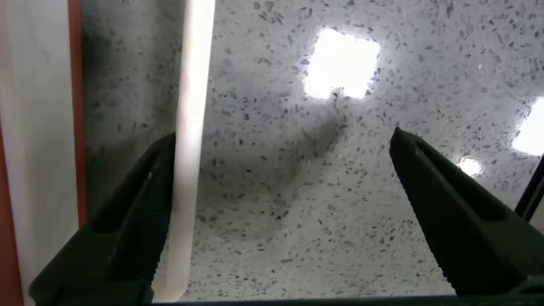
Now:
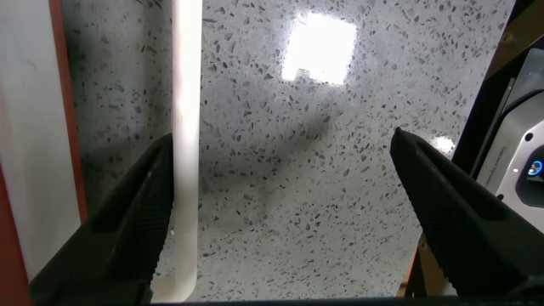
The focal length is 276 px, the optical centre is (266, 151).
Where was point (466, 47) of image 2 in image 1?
out of view
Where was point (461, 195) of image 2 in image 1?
on the gripper
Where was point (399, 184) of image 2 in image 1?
hidden
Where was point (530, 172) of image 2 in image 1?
out of view
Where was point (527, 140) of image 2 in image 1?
out of view
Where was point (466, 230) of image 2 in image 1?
on the gripper
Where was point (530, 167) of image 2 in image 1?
out of view
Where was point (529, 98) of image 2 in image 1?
out of view
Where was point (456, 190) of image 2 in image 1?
on the gripper
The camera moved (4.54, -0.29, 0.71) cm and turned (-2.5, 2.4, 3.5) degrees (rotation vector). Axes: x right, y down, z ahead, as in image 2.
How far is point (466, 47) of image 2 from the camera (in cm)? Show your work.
In image 1: out of view, so can't triangulate
Depth ≈ 16.0 cm
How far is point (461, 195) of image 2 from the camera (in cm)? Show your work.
In image 1: it moves with the camera, so can't triangulate
Depth ≈ 8.4 cm
